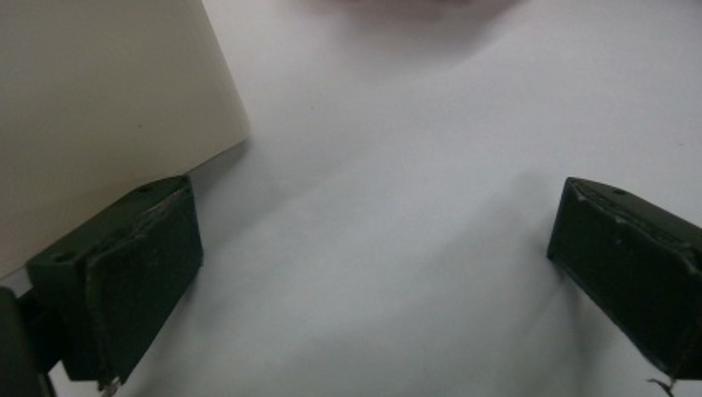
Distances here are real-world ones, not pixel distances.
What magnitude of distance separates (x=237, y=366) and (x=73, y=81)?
6.9 centimetres

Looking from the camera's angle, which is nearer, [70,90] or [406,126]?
[70,90]

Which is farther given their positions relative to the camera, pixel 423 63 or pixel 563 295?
pixel 423 63

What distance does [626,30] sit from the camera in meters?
0.137

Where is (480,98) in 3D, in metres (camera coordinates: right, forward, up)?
(0.044, 0.120, 0.034)

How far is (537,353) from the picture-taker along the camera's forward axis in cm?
8.9

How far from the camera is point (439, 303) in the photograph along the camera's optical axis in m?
0.093

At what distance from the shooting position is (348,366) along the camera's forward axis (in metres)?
0.086

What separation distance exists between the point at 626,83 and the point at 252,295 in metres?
0.143

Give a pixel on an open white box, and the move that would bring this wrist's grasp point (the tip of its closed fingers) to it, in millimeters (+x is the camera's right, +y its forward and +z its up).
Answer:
(100, 106), offset (-62, -38, 21)

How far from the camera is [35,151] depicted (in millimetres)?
72

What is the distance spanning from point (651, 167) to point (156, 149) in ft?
0.473

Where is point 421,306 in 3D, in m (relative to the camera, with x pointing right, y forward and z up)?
(0.018, 0.092, -0.028)

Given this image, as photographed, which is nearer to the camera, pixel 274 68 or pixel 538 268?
pixel 538 268

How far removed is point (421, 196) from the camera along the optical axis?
4.13 inches

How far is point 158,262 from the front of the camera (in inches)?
2.73

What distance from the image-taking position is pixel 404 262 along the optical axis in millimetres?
97

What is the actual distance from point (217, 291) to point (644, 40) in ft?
0.569
